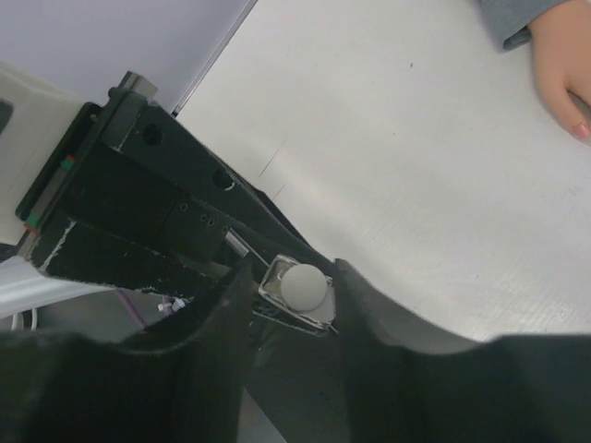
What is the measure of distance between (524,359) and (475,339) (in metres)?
0.37

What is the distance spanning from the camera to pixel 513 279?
1.142 feet

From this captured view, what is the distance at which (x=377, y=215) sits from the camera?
418 millimetres

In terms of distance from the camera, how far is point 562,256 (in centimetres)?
33.6

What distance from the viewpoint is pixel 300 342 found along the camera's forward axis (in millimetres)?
422

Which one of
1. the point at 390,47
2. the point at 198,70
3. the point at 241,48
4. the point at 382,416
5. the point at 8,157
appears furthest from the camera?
the point at 198,70

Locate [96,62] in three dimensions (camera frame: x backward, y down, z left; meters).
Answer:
(-0.524, -0.241, 0.294)

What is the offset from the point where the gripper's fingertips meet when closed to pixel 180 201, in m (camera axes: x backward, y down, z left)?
(-0.009, -0.028, 0.050)

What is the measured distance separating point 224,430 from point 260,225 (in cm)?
8.3

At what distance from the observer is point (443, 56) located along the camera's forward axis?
424 mm

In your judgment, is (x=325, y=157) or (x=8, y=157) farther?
(x=325, y=157)

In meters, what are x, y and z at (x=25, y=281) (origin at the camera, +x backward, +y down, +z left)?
(-0.345, 0.053, 0.263)

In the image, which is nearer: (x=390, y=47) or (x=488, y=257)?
(x=488, y=257)

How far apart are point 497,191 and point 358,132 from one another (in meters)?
0.17

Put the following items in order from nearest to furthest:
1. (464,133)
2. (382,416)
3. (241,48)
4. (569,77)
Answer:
(382,416)
(569,77)
(464,133)
(241,48)

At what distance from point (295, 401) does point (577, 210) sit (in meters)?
0.35

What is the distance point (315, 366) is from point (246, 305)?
1.046 feet

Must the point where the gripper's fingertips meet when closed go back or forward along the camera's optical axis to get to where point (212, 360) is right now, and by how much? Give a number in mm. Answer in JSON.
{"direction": "back", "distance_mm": 76}

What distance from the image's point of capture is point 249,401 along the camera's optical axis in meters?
0.43

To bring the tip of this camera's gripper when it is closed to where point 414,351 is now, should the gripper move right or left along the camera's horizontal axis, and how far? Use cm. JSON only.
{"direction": "right", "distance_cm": 2.1}

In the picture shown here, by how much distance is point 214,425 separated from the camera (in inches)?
3.00

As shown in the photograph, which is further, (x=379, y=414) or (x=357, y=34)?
(x=357, y=34)

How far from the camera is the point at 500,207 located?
367mm

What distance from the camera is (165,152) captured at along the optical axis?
130mm

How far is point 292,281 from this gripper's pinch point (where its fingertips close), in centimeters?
0.7

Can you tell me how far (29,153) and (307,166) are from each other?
1.212ft

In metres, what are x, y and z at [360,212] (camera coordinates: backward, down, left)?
(-0.428, -0.016, -0.076)
